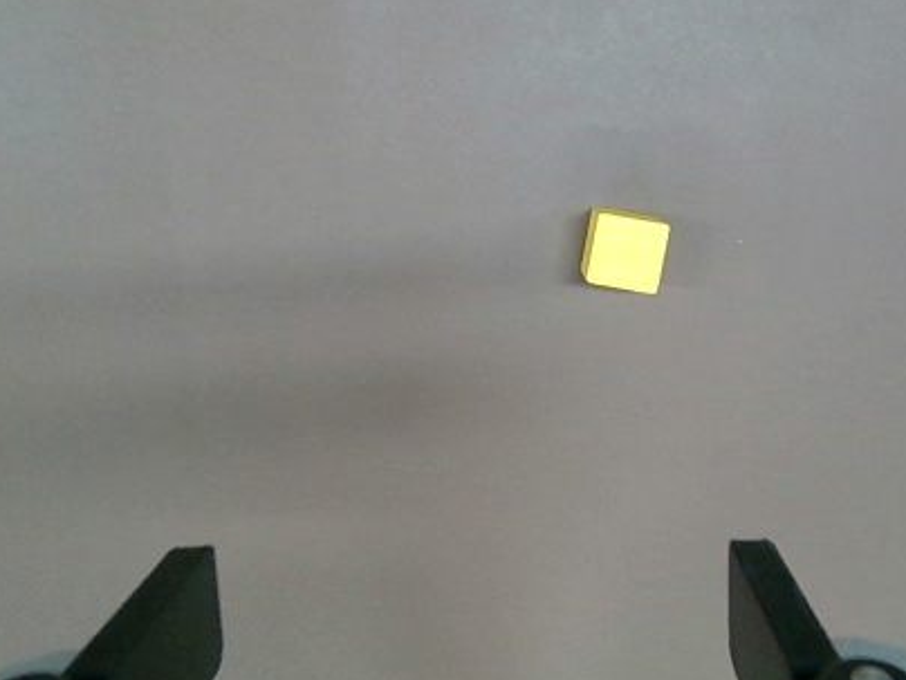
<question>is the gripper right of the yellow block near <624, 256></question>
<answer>no</answer>
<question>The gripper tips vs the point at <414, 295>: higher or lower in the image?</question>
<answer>lower</answer>
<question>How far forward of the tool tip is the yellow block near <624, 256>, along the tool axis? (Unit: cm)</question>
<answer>43.9 cm</answer>
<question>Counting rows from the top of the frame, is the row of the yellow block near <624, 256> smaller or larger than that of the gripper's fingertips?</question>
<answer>smaller</answer>
